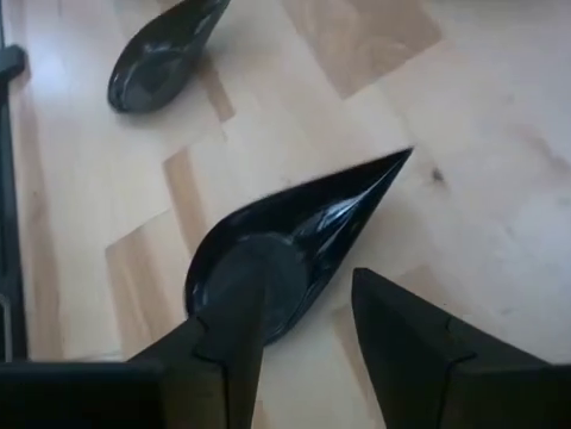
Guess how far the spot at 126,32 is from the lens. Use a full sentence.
The spot at 126,32 is at a depth of 23.7cm.

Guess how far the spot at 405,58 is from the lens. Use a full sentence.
The spot at 405,58 is at a depth of 15.7cm.

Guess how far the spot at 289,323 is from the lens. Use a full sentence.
The spot at 289,323 is at a depth of 13.4cm.

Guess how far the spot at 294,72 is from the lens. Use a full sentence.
The spot at 294,72 is at a depth of 17.7cm.

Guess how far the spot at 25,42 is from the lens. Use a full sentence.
The spot at 25,42 is at a depth of 28.5cm.

